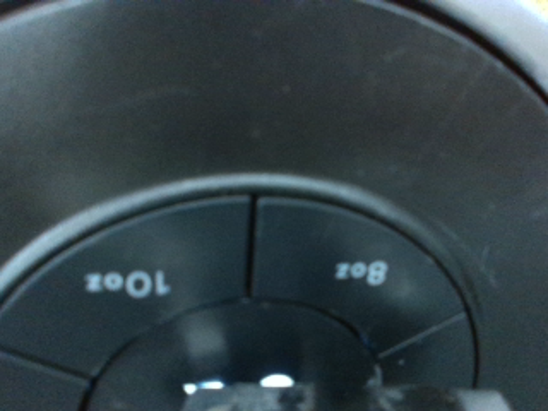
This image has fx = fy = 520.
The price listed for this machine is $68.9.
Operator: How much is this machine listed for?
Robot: It's listed at $68.9.
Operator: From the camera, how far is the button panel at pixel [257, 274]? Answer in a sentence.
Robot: The distance between the camera and the button panel at pixel [257, 274] comes out to 5.9 centimetres.
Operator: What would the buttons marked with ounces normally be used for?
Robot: They are normally used to choose how much drink the machine dispenses.
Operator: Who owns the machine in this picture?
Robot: Can't tell from the photo.
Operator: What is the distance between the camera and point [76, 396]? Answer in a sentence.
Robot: The camera sees point [76, 396] at a depth of 6.1 centimetres.
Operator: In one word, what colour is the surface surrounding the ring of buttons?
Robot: Black
